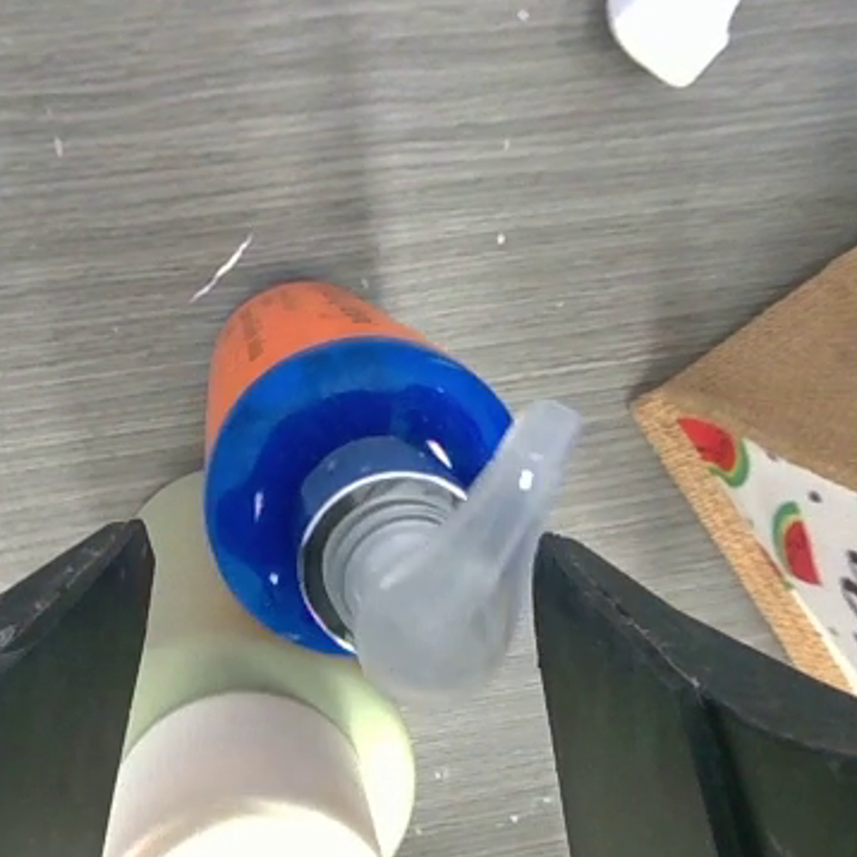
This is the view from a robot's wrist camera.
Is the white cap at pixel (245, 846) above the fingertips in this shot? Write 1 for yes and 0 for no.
0.
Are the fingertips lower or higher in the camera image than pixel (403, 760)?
The fingertips are higher in the camera image.
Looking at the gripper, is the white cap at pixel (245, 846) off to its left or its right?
Left, I think.
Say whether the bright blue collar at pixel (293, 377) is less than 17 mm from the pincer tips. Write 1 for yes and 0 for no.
0
